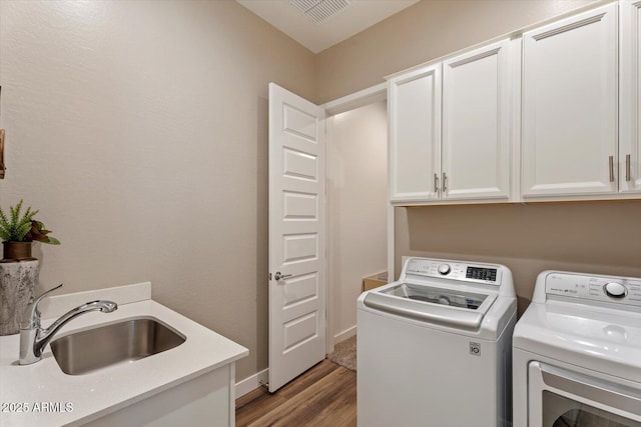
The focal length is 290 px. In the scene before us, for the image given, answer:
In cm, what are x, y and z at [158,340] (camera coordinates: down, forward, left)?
(59, 136, 75)

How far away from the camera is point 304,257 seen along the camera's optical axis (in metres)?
2.45

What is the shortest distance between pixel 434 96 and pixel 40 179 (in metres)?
2.09

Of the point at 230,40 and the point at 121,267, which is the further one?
the point at 230,40

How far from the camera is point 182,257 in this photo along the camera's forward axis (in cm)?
184

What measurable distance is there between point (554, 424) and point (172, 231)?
2.04 metres

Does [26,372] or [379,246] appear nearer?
[26,372]

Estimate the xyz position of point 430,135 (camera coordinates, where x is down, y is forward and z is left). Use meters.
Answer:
(-0.48, 1.79, -0.67)

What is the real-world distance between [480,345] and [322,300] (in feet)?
5.19

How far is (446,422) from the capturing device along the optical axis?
1320 mm

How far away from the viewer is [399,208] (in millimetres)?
2283

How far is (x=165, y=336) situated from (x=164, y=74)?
1488 mm

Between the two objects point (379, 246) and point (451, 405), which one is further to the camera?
point (379, 246)

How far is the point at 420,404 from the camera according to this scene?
1.40 meters

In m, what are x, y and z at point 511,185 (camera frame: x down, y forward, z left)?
(-0.15, 1.52, -0.99)

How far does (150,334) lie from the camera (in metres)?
1.40

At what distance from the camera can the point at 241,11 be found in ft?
7.21

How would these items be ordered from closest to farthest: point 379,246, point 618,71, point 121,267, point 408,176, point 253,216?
1. point 618,71
2. point 121,267
3. point 408,176
4. point 253,216
5. point 379,246

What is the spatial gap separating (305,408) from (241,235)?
129 centimetres

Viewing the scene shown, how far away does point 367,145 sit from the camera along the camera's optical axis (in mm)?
3506

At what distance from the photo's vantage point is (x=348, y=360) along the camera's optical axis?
105 inches

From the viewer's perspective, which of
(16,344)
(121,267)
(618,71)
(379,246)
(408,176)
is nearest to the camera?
(16,344)

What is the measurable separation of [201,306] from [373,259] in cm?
220
